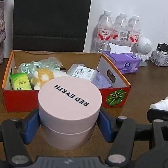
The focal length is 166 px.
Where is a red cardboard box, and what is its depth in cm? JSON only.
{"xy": [17, 101], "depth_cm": 37.4}
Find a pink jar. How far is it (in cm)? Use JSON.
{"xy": [70, 110], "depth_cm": 12.2}
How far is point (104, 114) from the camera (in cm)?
12.6
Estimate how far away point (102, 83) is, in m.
0.521
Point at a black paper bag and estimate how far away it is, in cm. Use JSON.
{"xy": [52, 15], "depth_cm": 52.2}
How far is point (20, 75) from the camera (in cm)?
46.6
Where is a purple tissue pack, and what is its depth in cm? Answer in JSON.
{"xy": [123, 60], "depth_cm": 61.4}
